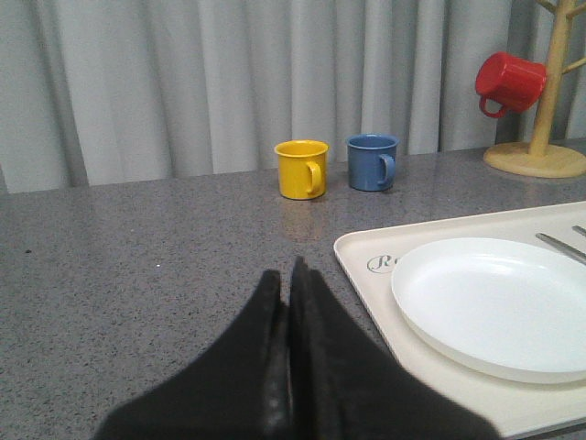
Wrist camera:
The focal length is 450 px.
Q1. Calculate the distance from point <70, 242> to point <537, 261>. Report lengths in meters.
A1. 0.518m.

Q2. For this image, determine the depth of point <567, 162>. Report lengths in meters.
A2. 0.704m.

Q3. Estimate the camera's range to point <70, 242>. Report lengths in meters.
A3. 0.550m.

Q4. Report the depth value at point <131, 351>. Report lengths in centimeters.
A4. 36.6cm.

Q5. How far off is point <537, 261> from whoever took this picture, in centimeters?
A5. 43.5cm.

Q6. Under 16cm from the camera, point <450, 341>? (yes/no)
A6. No.

